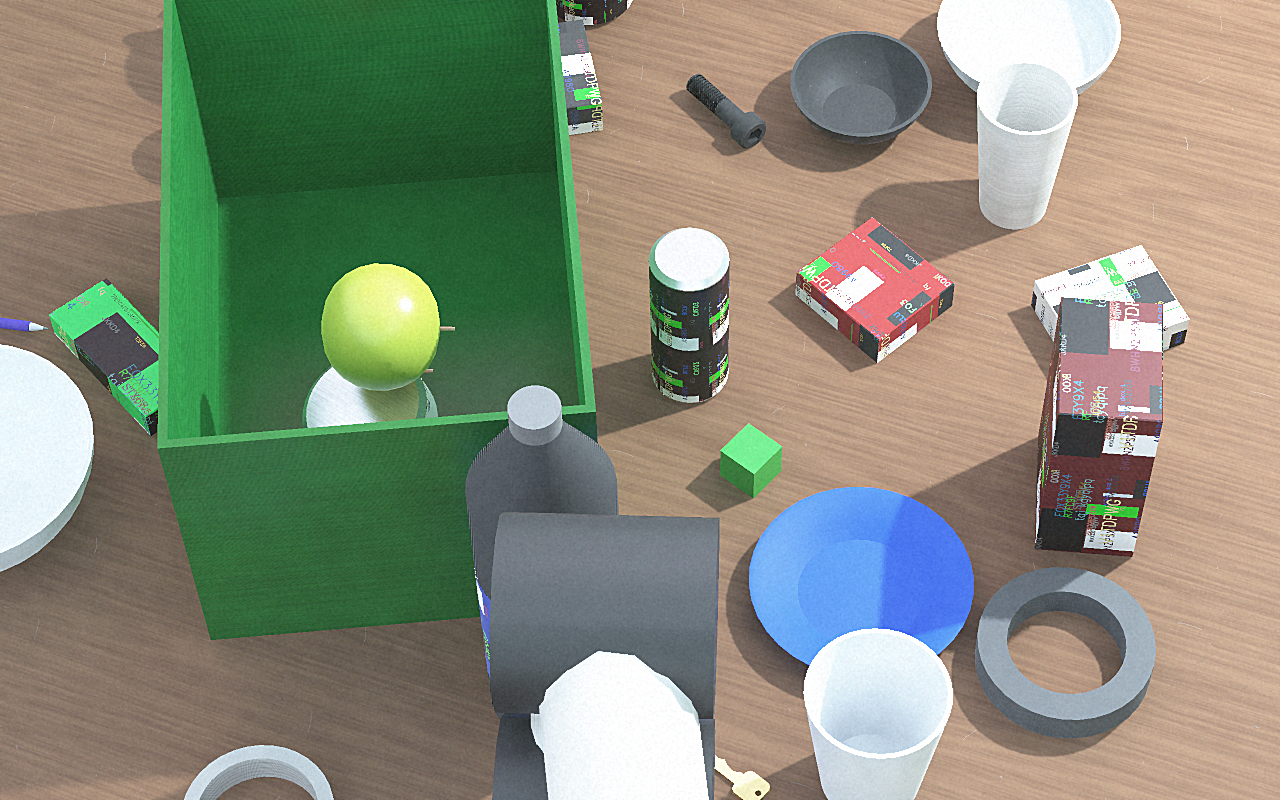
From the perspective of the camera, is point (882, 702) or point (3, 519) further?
point (3, 519)

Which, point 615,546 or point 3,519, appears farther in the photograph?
point 3,519

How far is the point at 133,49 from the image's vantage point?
7.067 feet

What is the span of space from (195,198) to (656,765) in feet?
2.15

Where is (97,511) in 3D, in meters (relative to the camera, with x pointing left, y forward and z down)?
(0.366, 1.907, 0.075)

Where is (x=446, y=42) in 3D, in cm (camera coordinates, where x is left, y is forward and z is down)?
(13.4, 195.1, -24.7)

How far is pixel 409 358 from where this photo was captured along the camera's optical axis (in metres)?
1.79

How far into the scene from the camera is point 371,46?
194.7cm

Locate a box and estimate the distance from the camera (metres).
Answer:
(114, 348), 1.957 metres

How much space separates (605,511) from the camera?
63.65 inches

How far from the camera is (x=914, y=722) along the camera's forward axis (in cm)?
175.8

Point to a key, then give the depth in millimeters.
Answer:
(743, 782), 1774 millimeters

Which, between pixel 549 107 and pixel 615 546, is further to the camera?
pixel 549 107

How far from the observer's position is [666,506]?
6.234 feet

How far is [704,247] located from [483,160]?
261 mm

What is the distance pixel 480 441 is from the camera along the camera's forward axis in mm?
1691

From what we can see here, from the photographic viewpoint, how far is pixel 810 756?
5.863 ft

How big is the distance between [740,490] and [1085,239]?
0.33 meters

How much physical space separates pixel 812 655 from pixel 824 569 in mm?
74
